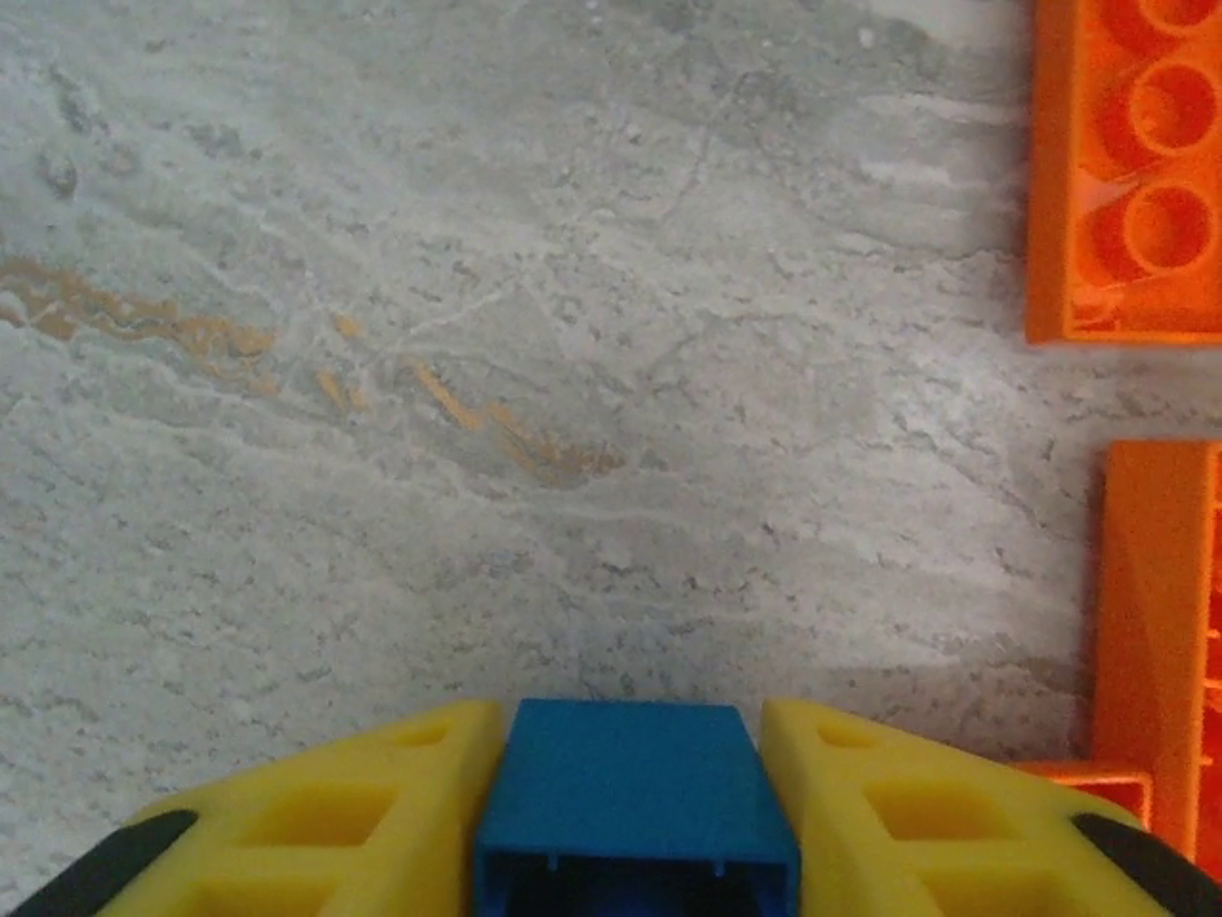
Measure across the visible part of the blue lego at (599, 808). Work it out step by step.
True size ≈ 3.1 cm
Edges: (485, 808), (779, 808)
Size in pixels = 779 - 485 = 294 px
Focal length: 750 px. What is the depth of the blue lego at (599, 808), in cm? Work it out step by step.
Distance = focal length · true size / size in pixels = 750 · 3.1 / 294 = 7.9 cm
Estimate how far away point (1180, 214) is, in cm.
10.2
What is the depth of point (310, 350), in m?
0.11
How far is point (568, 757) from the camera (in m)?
0.09
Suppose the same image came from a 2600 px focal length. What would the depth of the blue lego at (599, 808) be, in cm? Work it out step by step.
Distance = focal length · true size / size in pixels = 2600 · 3.1 / 294 = 27.4 cm
